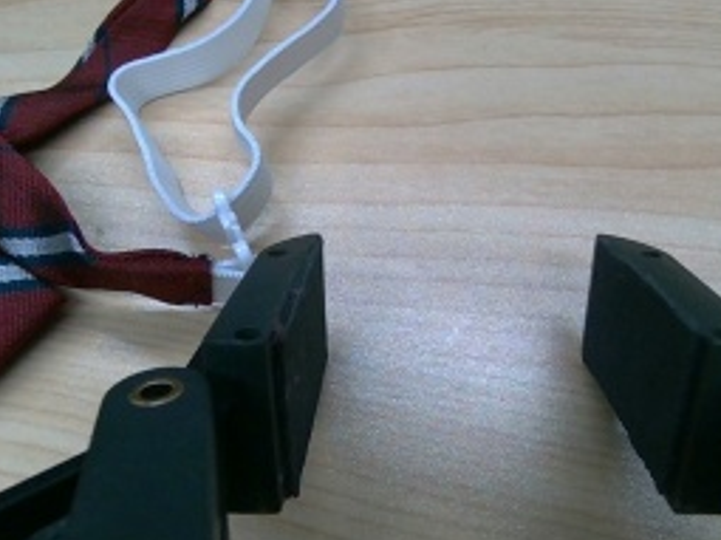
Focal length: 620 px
Is the distance from the camera to point x=544, y=289 greater than the distance to point x=425, y=57? Return a boolean. Answer: false
What's nearer the camera in this picture, point x=719, y=270 or point x=55, y=484? Answer: Point x=55, y=484, it seems.
Could you check if point x=57, y=148 is closer to the camera than 0.26 metres? Return a boolean. Answer: true
How far does the camera sit from point x=538, y=21? Use metres. Answer: Close to 0.150 metres.
Tell me the distance from the camera to point x=250, y=292. Use metres. Answer: It's 0.081 metres away.
How far is point x=719, y=270 located from point x=250, y=292? Use metres. Answer: approx 0.091 metres
